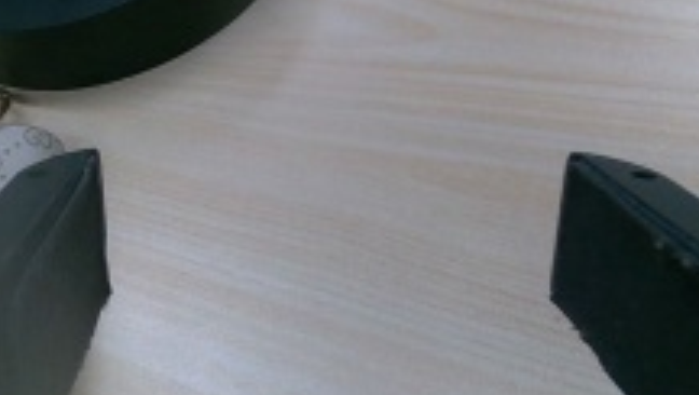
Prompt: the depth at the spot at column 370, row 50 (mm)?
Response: 231 mm

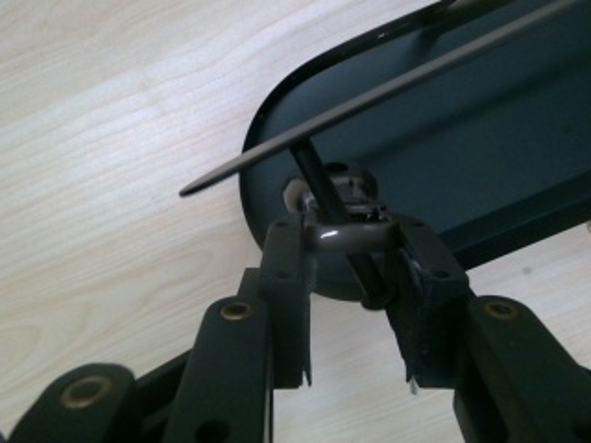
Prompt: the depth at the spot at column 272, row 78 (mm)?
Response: 247 mm

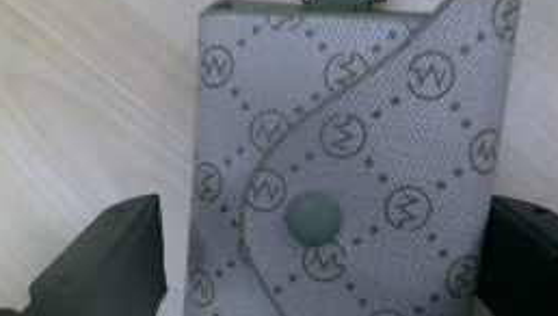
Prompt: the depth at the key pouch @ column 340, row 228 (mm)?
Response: 88 mm

